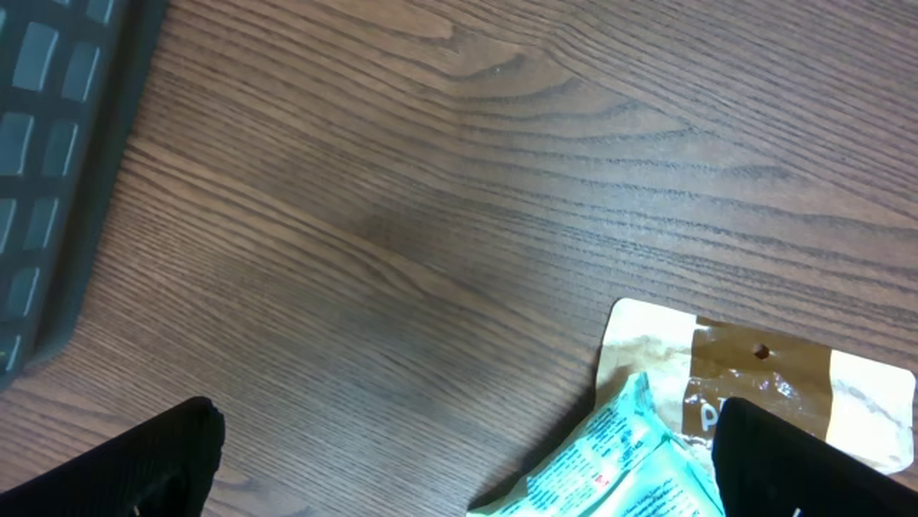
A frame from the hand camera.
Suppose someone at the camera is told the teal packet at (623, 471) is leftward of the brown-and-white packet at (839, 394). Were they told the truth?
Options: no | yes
yes
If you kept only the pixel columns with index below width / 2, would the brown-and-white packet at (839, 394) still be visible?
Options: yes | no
no
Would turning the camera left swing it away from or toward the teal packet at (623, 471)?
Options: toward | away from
away from
